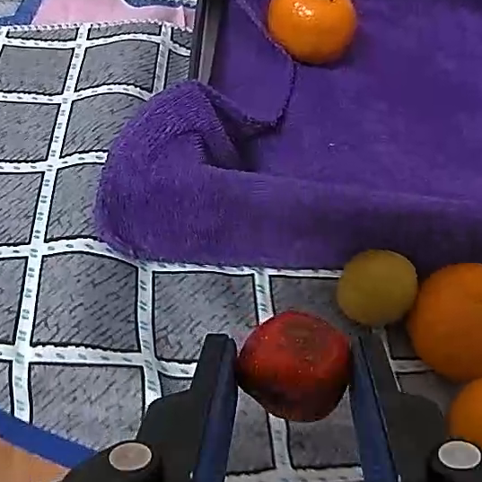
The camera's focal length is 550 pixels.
### For someone facing the camera, would it be right to tell them the yellow-green fruit seen at x=378, y=286 is on their left compared to the red fruit seen at x=293, y=363?
yes

### In a depth visualization where nearer surfaces are drawn brighter, which would appear brighter, the red fruit seen at x=293, y=363 or the yellow-green fruit seen at x=378, y=286?
the red fruit

### Does moving the red fruit seen at x=293, y=363 a short way to the right in the image take it farther from the yellow-green fruit seen at x=378, y=286?
no

